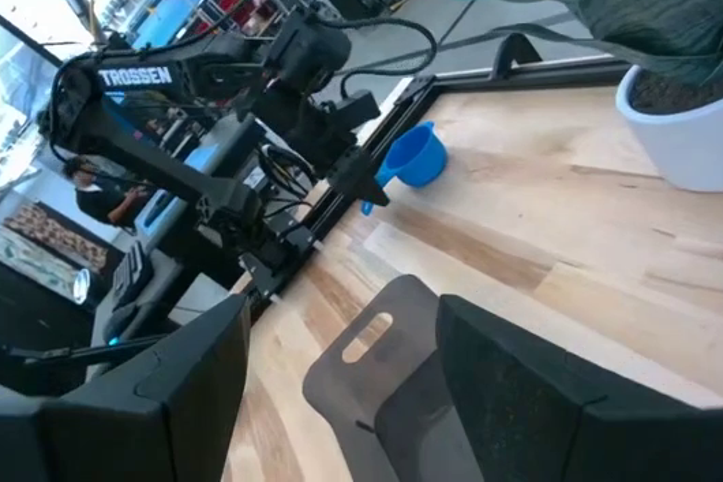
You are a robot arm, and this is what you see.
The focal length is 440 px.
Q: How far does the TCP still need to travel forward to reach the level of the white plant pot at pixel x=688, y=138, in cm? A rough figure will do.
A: 19 centimeters
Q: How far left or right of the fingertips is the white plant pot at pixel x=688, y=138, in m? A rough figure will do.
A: right: 0.23 meters
